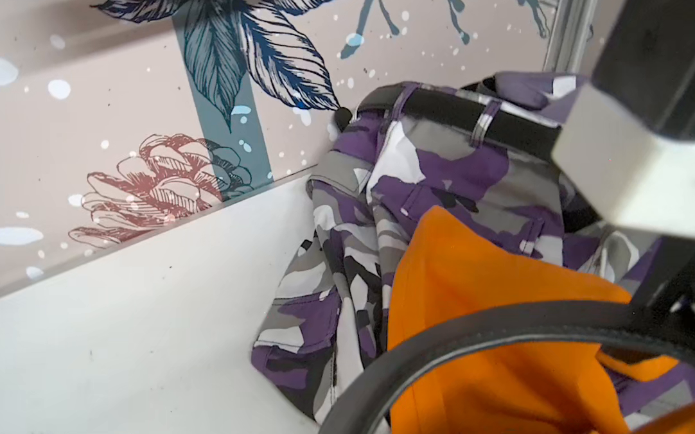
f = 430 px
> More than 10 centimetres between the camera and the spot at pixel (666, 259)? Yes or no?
yes
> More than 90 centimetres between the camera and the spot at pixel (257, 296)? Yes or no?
no
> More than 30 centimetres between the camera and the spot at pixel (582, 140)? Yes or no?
no
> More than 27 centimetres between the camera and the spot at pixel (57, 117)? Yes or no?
yes
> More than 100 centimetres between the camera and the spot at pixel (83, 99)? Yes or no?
no
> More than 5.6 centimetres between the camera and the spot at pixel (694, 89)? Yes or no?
yes
